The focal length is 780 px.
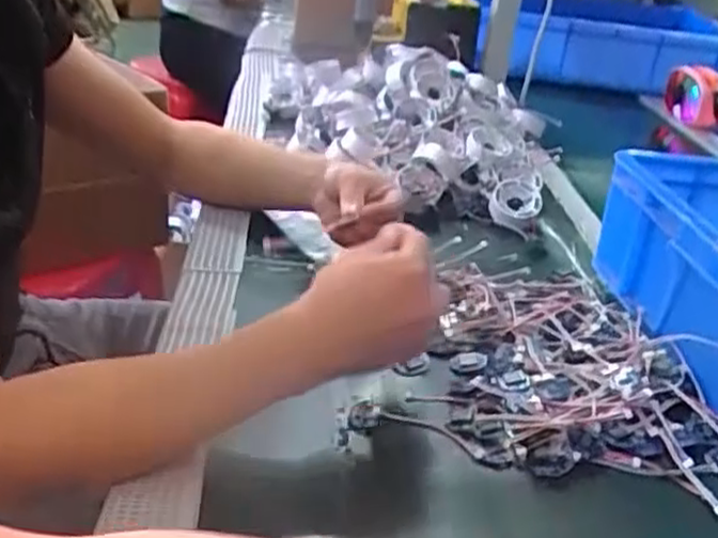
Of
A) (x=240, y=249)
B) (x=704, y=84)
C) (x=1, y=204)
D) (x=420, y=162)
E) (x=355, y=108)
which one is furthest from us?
(x=704, y=84)

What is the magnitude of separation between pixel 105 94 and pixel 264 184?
0.19 m

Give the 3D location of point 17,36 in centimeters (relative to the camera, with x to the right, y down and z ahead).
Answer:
(-31.9, -21.7, 73.3)

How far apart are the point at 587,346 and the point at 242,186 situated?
413 millimetres

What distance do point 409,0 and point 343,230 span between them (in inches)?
29.65

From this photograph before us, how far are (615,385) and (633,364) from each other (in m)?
0.03

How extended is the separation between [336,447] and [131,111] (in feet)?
1.50

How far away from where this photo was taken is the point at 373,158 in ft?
3.04

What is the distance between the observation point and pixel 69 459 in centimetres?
51.5

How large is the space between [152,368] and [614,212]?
0.46m

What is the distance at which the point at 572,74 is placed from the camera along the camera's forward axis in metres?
1.41

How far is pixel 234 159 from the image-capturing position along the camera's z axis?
0.83m

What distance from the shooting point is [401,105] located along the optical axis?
3.185 feet

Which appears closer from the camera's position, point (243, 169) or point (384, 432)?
point (384, 432)

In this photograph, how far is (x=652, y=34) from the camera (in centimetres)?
138.6

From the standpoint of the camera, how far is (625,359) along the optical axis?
1.986ft

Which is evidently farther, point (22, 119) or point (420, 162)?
point (420, 162)

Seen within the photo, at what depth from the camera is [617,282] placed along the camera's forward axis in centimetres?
73.8

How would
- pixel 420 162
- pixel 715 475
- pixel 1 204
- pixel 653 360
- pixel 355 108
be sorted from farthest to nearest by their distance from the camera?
pixel 355 108, pixel 420 162, pixel 1 204, pixel 653 360, pixel 715 475

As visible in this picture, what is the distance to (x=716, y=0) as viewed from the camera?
174.9 centimetres

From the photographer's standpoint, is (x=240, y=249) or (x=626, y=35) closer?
(x=240, y=249)

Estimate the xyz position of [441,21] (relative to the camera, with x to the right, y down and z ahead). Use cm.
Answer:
(13.6, -40.5, 127.7)

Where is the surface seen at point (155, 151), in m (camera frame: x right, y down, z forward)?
(-0.218, -0.127, 0.841)
